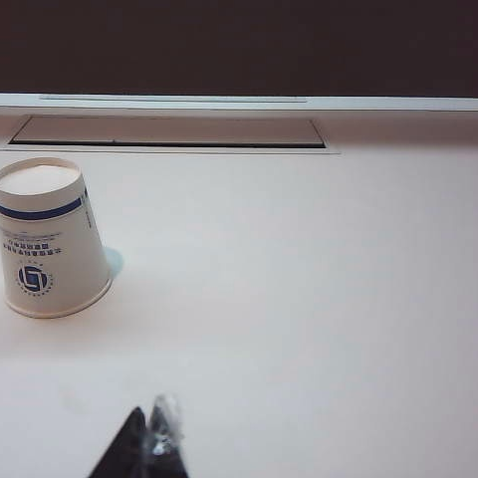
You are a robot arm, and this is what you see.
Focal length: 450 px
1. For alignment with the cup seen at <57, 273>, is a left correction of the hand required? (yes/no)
Yes.
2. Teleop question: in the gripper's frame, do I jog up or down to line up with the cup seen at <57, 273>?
Down.
